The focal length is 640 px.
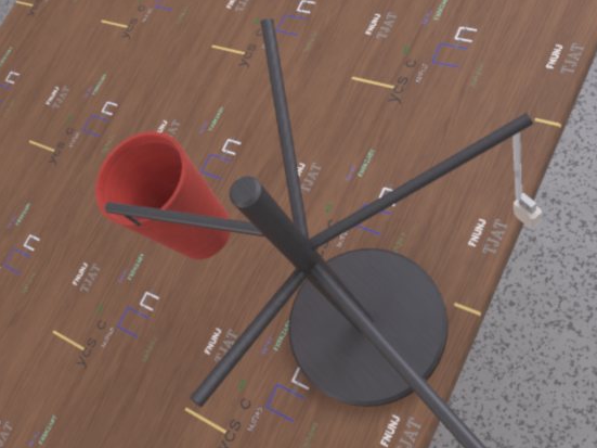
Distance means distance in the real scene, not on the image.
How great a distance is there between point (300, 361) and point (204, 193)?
0.18 m

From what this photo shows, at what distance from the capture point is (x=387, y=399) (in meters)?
0.54

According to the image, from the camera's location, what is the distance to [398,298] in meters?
0.57

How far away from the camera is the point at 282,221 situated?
1.166 ft

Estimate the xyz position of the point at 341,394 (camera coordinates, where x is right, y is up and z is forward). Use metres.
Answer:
(0.037, -0.145, 0.550)

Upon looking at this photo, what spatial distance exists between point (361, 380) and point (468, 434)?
0.22 meters

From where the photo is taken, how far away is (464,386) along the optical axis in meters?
1.31

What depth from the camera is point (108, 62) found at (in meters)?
0.82

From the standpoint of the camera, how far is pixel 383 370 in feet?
1.79

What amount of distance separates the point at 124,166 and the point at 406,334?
0.27m

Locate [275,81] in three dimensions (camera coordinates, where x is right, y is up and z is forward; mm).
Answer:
(-15, 92, 419)

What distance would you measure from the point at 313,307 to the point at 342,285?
0.12m

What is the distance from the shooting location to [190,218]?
0.40 metres

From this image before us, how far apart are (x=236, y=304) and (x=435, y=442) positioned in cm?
82.1

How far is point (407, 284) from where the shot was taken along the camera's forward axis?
1.865ft

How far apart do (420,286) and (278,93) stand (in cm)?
23.3

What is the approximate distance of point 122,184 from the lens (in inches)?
19.60

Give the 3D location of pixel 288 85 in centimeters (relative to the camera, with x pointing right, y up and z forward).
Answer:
(-1.1, 15.2, 71.1)
